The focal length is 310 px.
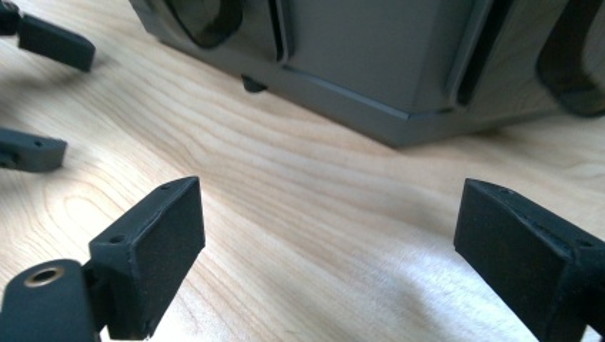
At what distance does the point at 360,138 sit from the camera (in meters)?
0.12

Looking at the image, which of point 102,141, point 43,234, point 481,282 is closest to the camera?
point 481,282

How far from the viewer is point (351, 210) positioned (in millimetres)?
102

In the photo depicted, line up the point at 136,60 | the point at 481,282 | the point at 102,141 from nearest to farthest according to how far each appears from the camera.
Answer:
the point at 481,282 → the point at 102,141 → the point at 136,60

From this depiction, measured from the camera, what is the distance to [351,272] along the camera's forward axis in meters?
0.09

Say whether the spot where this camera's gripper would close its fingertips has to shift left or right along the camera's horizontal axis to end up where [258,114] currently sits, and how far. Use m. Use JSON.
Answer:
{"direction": "left", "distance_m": 0.027}

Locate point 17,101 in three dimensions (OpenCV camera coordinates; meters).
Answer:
(-0.139, -0.034, 0.151)

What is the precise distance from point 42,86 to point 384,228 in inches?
7.05

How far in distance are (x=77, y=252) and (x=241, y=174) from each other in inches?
2.34

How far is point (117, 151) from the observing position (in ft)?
0.41

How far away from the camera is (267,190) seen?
11.0 cm

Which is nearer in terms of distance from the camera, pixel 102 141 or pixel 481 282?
pixel 481 282

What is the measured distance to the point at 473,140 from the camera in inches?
4.47

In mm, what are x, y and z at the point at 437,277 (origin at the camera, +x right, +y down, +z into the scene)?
(39, 31, 89)

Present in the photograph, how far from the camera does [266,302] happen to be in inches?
3.49

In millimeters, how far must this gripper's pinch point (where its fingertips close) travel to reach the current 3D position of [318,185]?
5

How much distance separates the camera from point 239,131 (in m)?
0.13

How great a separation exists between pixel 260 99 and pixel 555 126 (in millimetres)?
115

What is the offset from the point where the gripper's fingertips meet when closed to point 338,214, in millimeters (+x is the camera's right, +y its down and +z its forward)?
(3, 8, -10)

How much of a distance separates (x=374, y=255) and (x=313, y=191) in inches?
1.15

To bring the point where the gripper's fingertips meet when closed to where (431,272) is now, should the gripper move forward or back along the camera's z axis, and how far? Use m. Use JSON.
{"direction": "back", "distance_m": 0.023}

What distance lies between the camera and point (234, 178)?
11.3cm

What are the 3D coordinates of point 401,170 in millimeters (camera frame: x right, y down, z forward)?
(35, 0, 109)

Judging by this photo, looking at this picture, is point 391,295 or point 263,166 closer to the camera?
point 391,295

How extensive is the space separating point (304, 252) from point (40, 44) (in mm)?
160

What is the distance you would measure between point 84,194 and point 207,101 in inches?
2.36

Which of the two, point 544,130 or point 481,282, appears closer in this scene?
point 481,282
